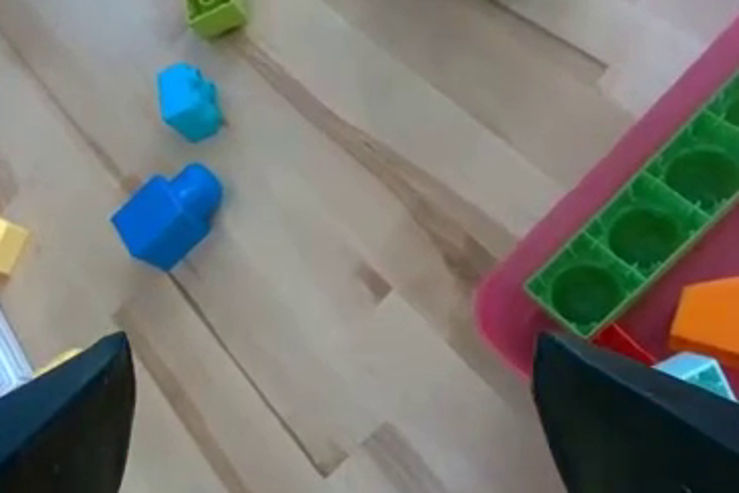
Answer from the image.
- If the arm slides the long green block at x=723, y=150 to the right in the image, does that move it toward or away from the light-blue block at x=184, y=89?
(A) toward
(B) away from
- B
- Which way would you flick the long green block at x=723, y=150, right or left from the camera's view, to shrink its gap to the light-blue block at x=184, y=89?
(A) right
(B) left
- B
